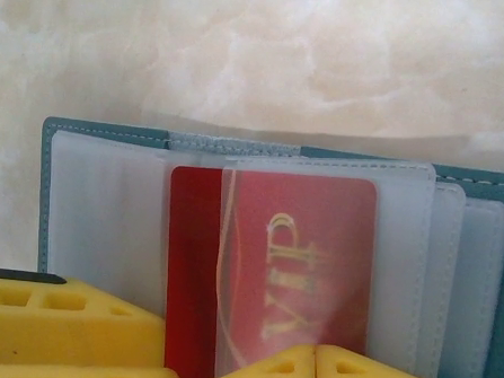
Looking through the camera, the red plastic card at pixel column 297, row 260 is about 0.096 m away.
